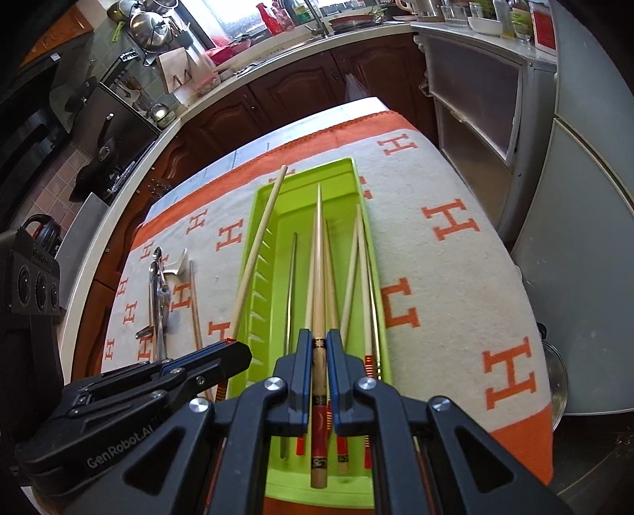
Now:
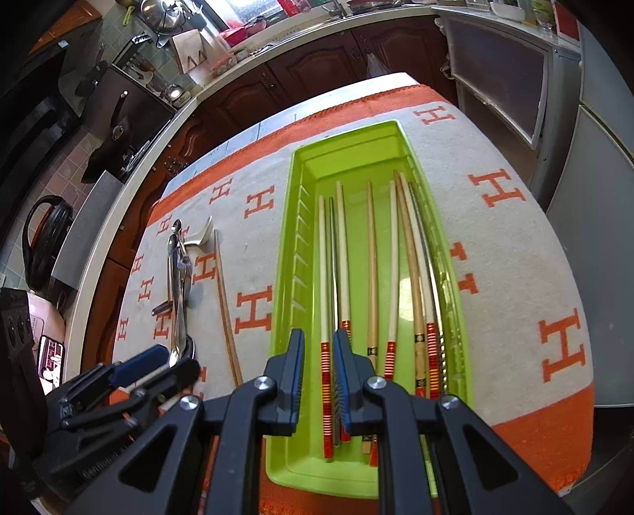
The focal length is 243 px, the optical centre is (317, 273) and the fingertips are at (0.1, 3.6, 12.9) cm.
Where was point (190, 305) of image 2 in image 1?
[168, 331]
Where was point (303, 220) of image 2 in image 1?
[263, 258]
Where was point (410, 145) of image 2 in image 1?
[360, 184]
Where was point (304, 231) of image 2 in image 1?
[264, 268]
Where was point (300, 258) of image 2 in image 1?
[259, 294]
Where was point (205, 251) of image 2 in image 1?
[181, 281]
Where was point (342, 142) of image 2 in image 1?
[301, 180]
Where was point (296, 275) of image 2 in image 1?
[254, 310]
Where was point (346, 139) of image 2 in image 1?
[305, 177]
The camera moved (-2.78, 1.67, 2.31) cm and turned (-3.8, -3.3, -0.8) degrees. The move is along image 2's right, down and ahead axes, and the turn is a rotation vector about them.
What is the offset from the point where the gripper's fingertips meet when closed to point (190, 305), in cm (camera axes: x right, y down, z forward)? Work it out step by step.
Match in image 1: (168, 331)
Lens distortion: too large to triangulate
Estimated depth ≈ 27.5 cm
Right of the camera ≈ -16.1 cm
Down from the camera ≈ 4.1 cm
From the fingertips = (right, down, depth) - fingertips = (-16.1, 4.1, 27.5) - (0.1, 3.6, 12.9) = (-16.2, 0.5, 14.6) cm
Between the fingers? no
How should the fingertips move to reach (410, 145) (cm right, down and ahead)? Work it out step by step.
Match in image 1: (360, 184)
Lens distortion: too large to triangulate
Estimated depth ≈ 17.4 cm
Right of the camera ≈ 7.8 cm
Down from the camera ≈ -10.9 cm
From the fingertips = (right, down, depth) - fingertips = (7.8, -10.9, 17.4) - (0.1, 3.6, 12.9) = (7.7, -14.5, 4.5) cm
Between the fingers? no
